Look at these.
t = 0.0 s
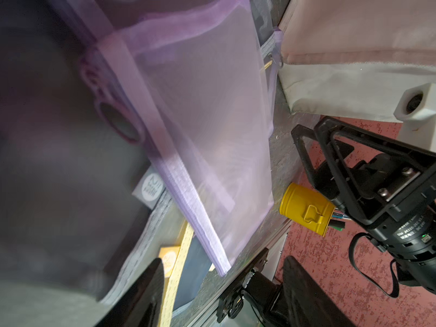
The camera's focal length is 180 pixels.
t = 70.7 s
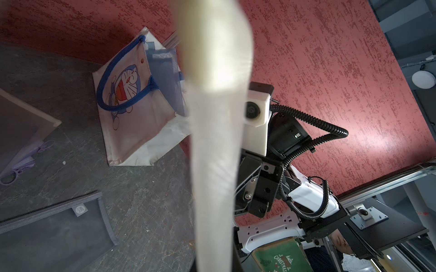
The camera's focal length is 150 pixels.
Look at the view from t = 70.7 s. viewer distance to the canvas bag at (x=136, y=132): 39.4 cm
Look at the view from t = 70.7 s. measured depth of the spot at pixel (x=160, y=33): 65.0 cm
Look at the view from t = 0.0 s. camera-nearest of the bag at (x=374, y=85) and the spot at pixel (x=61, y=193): the spot at pixel (x=61, y=193)
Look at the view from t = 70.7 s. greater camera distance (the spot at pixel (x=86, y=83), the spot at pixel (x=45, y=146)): the spot at pixel (x=86, y=83)
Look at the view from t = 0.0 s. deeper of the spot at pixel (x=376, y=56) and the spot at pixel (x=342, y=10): the spot at pixel (x=342, y=10)
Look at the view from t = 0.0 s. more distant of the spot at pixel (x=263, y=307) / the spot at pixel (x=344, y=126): the spot at pixel (x=263, y=307)
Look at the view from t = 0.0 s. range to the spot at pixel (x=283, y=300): 35.9 cm
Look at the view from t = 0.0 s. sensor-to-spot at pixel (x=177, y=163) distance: 10.8 cm
